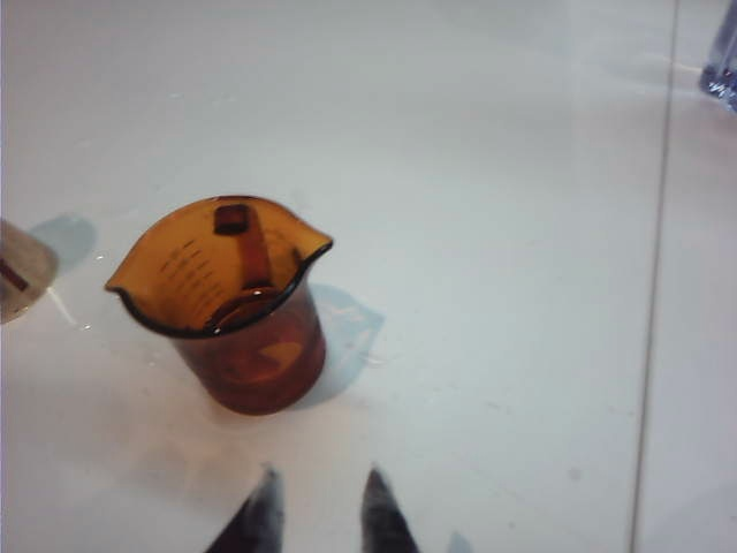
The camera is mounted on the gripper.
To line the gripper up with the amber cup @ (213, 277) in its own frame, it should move 5.4cm left and 2.2cm down.
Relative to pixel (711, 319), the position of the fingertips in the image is lower.
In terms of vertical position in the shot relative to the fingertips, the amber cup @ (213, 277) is further up.
